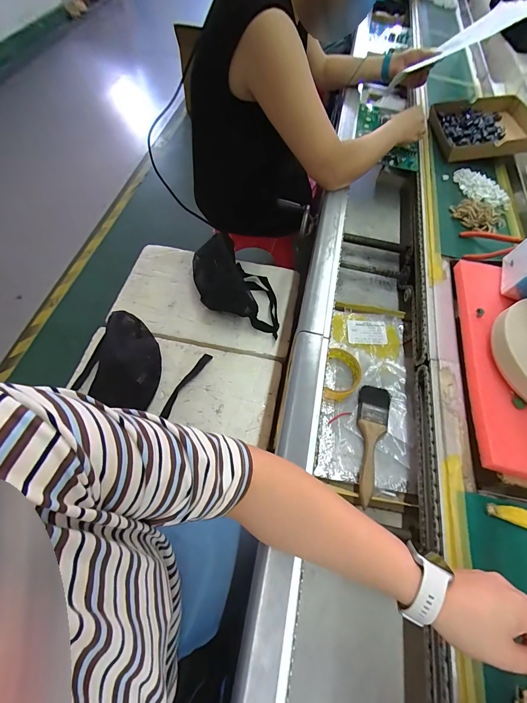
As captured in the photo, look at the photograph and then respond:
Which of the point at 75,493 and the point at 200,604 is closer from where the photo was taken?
the point at 75,493

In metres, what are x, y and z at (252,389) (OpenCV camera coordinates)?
(-0.025, 0.083, 0.685)

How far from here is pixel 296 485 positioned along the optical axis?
1.095 feet

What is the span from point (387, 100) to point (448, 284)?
2.818 feet

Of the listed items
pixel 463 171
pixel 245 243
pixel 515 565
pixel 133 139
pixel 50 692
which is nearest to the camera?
pixel 50 692

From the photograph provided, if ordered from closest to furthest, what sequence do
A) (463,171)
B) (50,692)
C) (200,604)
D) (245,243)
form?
(50,692), (200,604), (463,171), (245,243)

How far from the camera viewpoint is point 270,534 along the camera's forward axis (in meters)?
0.332

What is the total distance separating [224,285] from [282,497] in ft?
1.656

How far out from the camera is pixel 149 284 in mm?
797

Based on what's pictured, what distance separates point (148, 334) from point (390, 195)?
76.9 centimetres

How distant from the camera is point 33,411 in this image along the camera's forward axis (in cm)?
20.0

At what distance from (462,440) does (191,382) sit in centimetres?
50.5

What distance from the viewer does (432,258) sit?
58.7 cm

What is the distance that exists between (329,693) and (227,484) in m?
0.326

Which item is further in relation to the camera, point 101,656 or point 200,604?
point 200,604

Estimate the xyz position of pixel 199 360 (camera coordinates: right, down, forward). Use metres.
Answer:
(-0.147, 0.020, 0.712)

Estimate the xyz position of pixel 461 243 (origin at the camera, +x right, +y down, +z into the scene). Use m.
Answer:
(0.393, -0.214, 0.618)

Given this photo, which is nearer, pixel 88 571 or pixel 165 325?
pixel 88 571

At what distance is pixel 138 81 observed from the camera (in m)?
1.967

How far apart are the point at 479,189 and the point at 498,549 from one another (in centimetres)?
69.8

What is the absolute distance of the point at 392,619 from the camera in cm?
42.1

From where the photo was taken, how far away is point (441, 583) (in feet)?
0.913

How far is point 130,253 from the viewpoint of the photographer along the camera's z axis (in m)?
1.419
